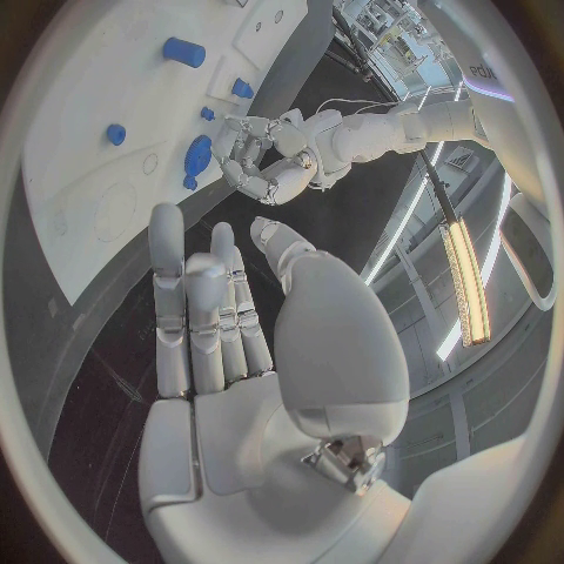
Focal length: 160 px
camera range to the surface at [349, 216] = 89.2 centimeters.
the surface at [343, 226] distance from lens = 92.6 centimeters.
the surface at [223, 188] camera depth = 47.3 centimeters.
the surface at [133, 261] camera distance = 21.1 centimeters.
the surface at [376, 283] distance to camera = 254.3 centimeters.
